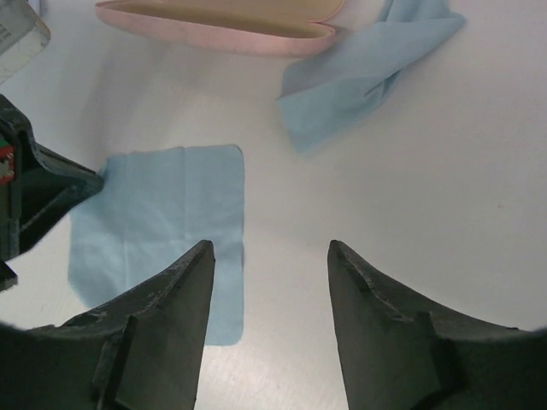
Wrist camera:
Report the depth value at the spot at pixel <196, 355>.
0.112 metres.
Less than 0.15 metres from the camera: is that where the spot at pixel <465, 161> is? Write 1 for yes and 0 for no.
0
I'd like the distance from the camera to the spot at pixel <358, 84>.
0.217 metres.
